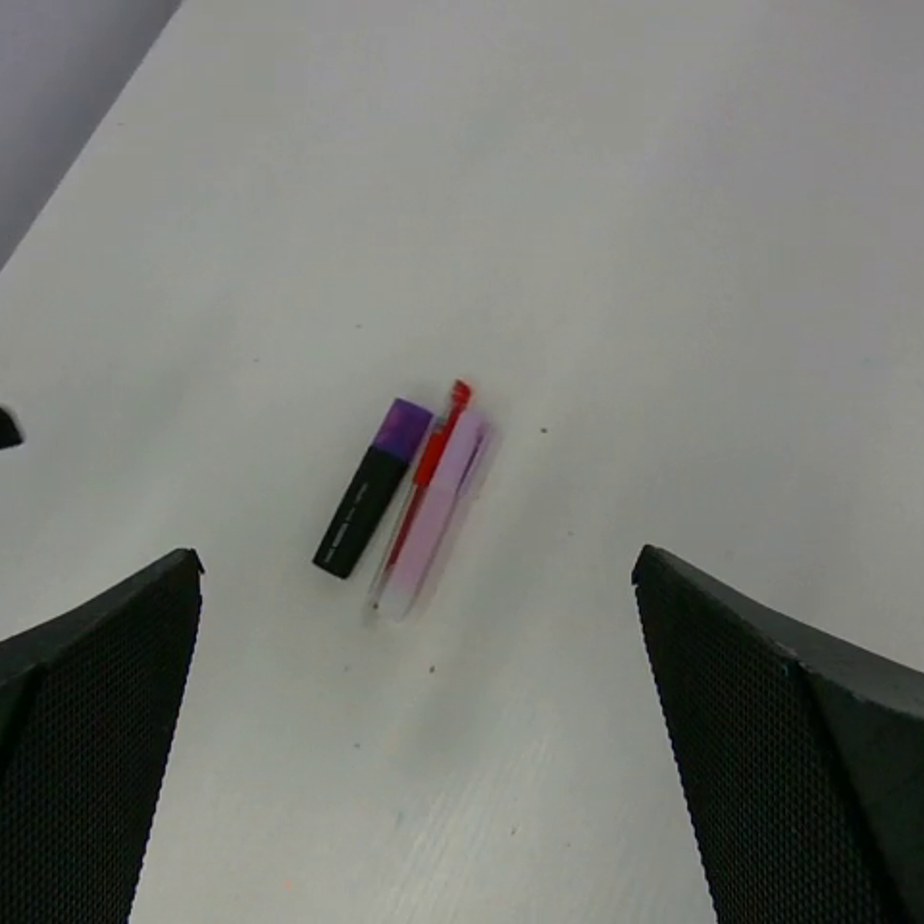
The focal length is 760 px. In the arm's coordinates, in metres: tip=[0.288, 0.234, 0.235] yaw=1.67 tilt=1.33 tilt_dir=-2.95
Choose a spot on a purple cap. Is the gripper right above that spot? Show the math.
Purple cap: pixel (405, 424)
Spot straight below the gripper: (607, 709)
Gap right in the image ~ -0.091 m
Gap up in the image ~ 0.157 m
Image right, in the arm's axes = (cos(yaw), sin(yaw)) = (cos(1.67), sin(1.67)) = (-0.099, 0.995)
Image up, in the arm's axes = (-sin(yaw), cos(yaw)) = (-0.995, -0.099)
Move = gap right * image right + gap up * image up = -0.091 * (-0.099, 0.995) + 0.157 * (-0.995, -0.099) = (-0.147, -0.106) m
Goal = tip + move = (0.288, 0.234) + (-0.147, -0.106) = (0.141, 0.128) m
Distance to move = sqrt((-0.147)**2 + (-0.106)**2) = 0.181 m
Lined up (within 0.02 m)? 0.181 >= 0.02, so no
